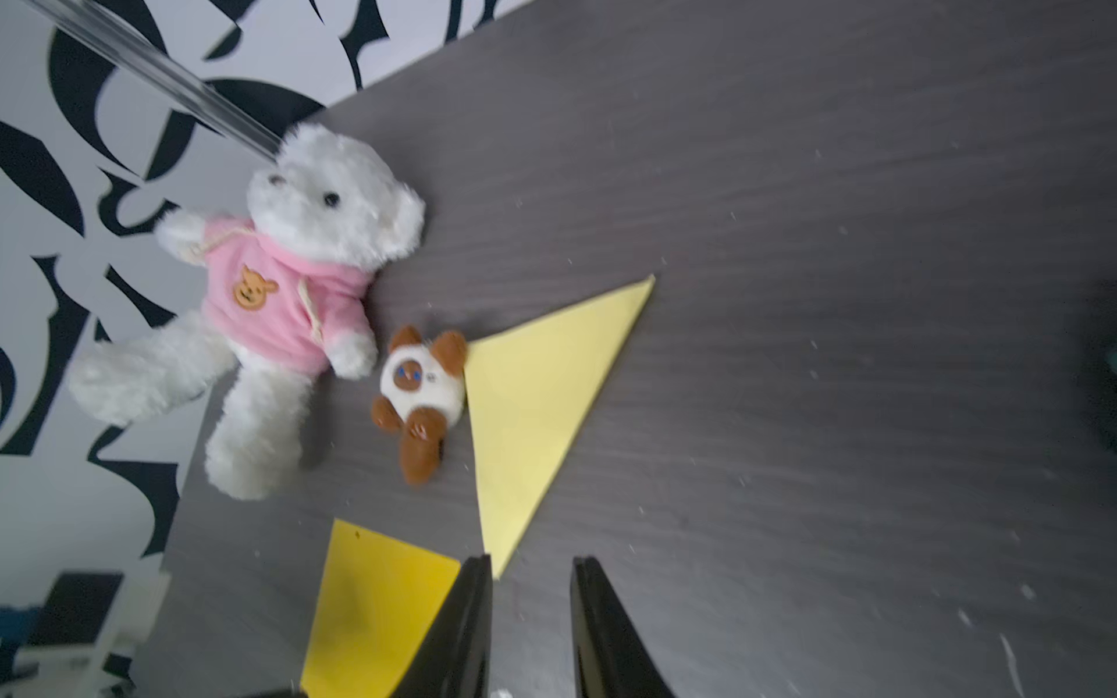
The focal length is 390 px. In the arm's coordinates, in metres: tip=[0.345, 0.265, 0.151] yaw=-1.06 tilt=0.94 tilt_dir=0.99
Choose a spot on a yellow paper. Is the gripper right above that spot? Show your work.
Yellow paper: at (537, 369)
Where the gripper would land: (680, 536)
Gap right in the picture: about -0.079 m
Gap up in the picture: about 0.092 m
Picture right, in the arm's axes = (cos(yaw), sin(yaw)) = (cos(-1.06), sin(-1.06)) = (0.489, -0.872)
Picture up, in the arm's axes = (-sin(yaw), cos(yaw)) = (0.872, 0.489)
Move = gap right * picture right + gap up * picture up = -0.079 * (0.489, -0.872) + 0.092 * (0.872, 0.489) = (0.042, 0.114) m
Goal = tip + move = (0.345, 0.265) + (0.042, 0.114) = (0.387, 0.379) m
Distance to move = sqrt(0.042^2 + 0.114^2) = 0.121 m
Lined up (within 0.02 m)? 0.121 >= 0.02, so no
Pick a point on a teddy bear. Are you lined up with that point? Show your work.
Teddy bear: at (292, 263)
Where the gripper would land: (680, 536)
Gap right in the picture: about -0.282 m
Gap up in the picture: about 0.194 m
Picture right, in the arm's axes = (cos(yaw), sin(yaw)) = (cos(-1.06), sin(-1.06)) = (0.489, -0.872)
Picture up, in the arm's axes = (-sin(yaw), cos(yaw)) = (0.872, 0.489)
Move = gap right * picture right + gap up * picture up = -0.282 * (0.489, -0.872) + 0.194 * (0.872, 0.489) = (0.031, 0.341) m
Goal = tip + move = (0.345, 0.265) + (0.031, 0.341) = (0.376, 0.606) m
Distance to move = sqrt(0.031^2 + 0.341^2) = 0.342 m
Lined up (within 0.02 m)? 0.342 >= 0.02, so no
